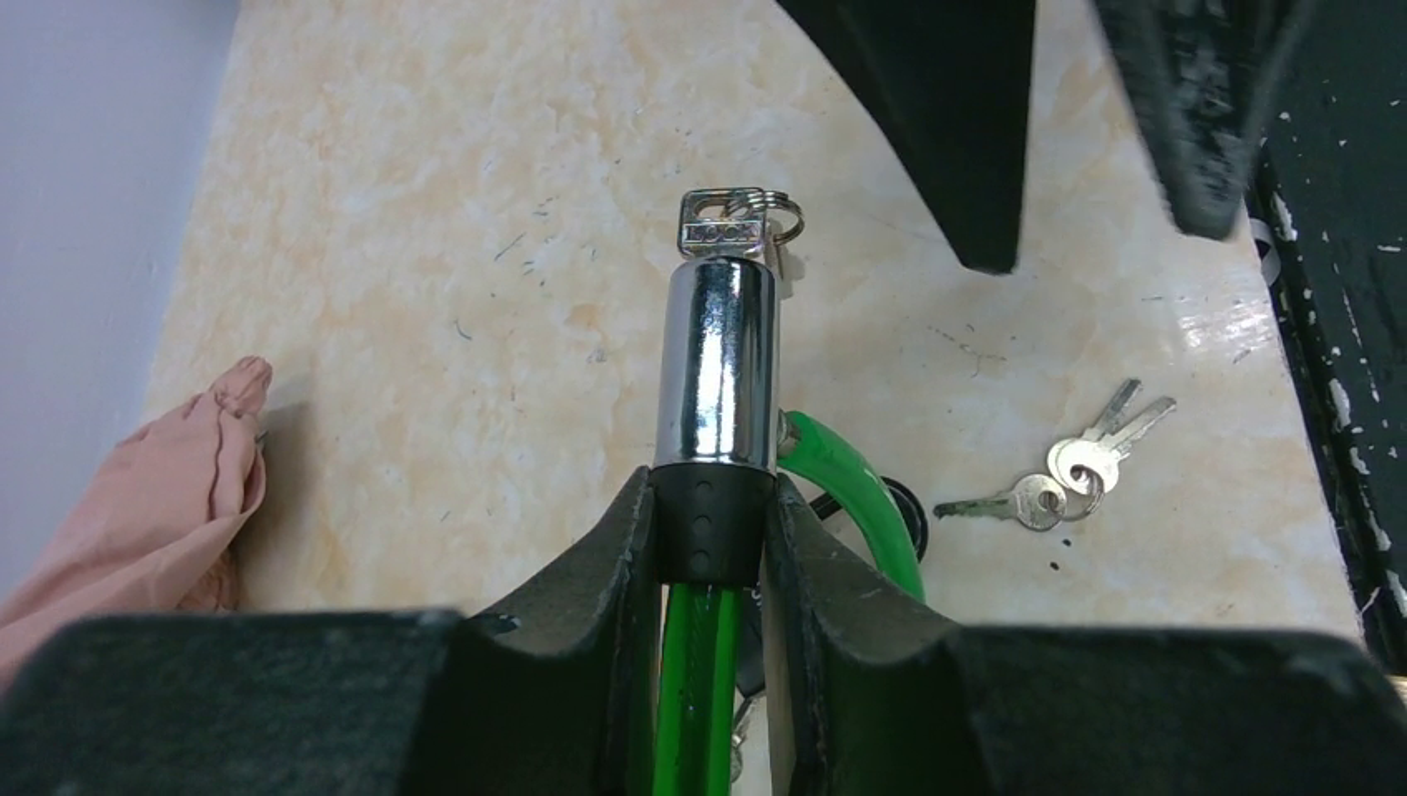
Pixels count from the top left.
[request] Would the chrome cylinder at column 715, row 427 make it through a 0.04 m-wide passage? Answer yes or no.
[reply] yes
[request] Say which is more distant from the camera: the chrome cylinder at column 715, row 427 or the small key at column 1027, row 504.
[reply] the small key
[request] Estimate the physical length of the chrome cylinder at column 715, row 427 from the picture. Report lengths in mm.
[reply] ~37 mm
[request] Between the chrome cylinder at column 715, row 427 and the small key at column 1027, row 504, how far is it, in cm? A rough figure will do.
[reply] ~17 cm
